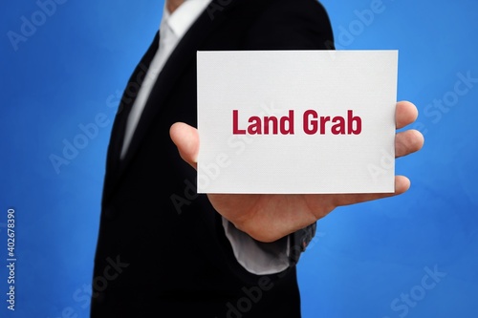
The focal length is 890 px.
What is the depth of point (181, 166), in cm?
79.4
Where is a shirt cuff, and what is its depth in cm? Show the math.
Position in the image: (258, 251)
Endpoints: (226, 236), (289, 265)
Size in pixels = sqrt((289 - 226)^2 + (265 - 236)^2) = 69 px
Actual size: about 5.8 cm
Depth = focal length * actual size / size in pixels = 890 * 5.8 / 69 = 74.8 cm
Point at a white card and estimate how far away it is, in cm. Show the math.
Position in the image: (296, 120)
Endpoints: (199, 122), (394, 120)
Size in pixels = sqrt((394 - 199)^2 + (122 - 120)^2) = 195 px
Actual size: about 14.7 cm
Depth = focal length * actual size / size in pixels = 890 * 14.7 / 195 = 67.1 cm
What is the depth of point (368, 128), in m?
0.669
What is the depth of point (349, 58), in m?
0.667
